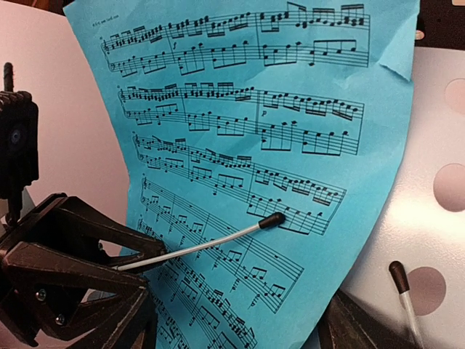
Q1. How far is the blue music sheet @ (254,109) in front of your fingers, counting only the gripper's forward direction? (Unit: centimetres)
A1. Roughly 6.1 cm.

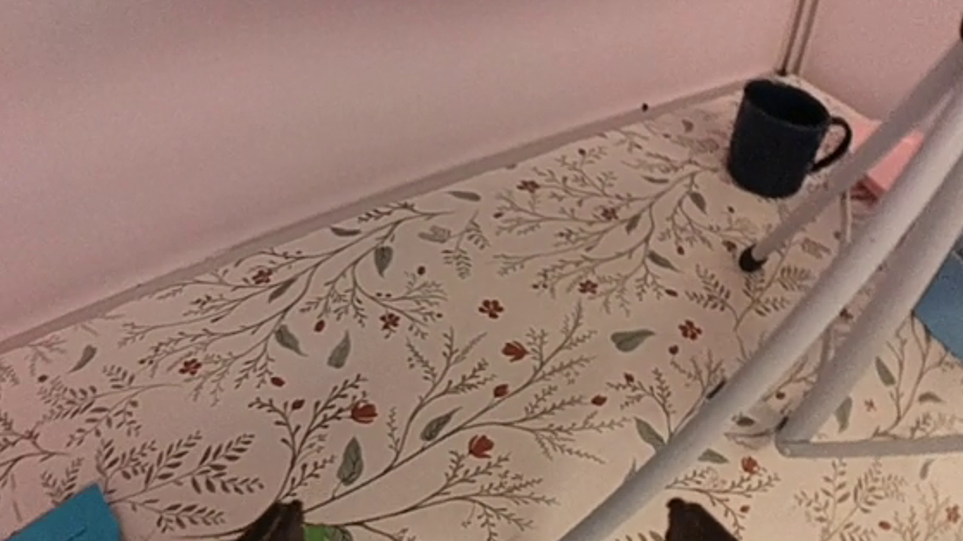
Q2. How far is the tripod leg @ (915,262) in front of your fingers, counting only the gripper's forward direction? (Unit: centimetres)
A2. Roughly 11.2 cm.

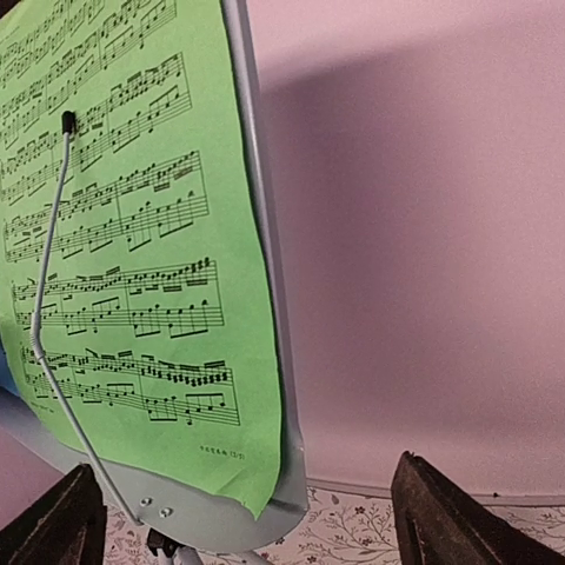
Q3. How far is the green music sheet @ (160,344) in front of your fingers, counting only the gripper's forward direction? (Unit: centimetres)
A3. Roughly 7.1 cm.

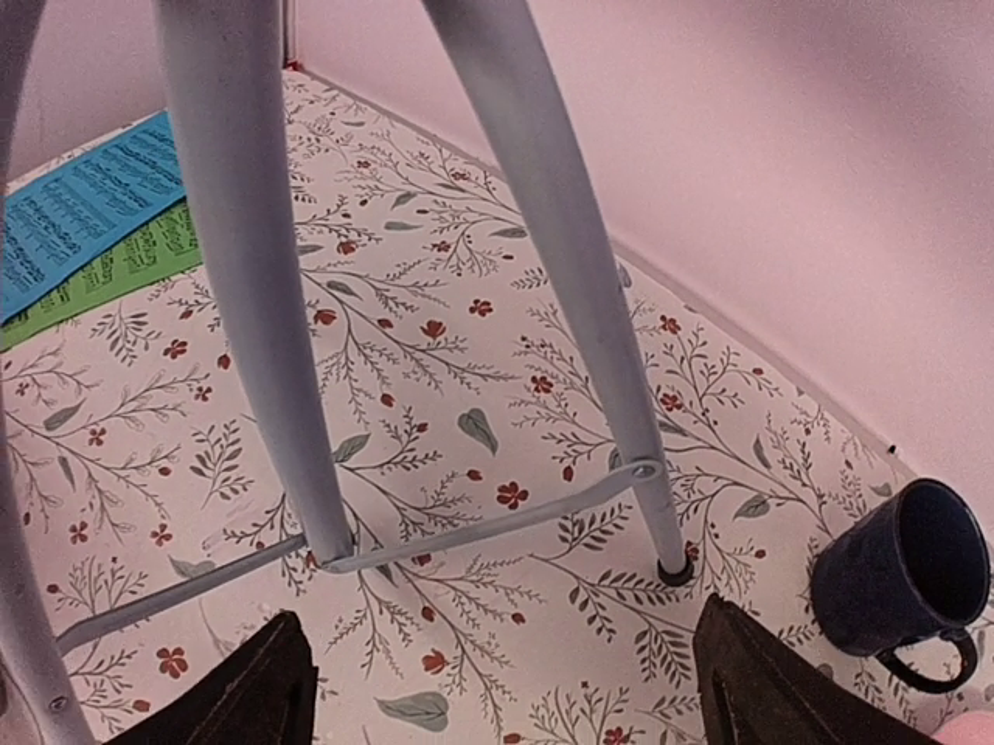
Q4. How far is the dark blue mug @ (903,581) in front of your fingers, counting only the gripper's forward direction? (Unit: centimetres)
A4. Roughly 6.8 cm.

